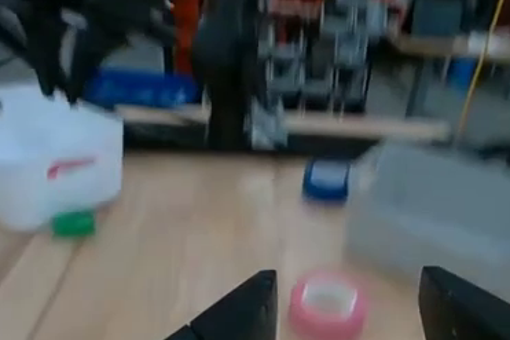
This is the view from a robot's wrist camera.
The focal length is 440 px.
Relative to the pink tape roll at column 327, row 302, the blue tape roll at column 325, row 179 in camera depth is farther.
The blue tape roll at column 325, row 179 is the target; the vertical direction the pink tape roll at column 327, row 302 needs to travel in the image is up.
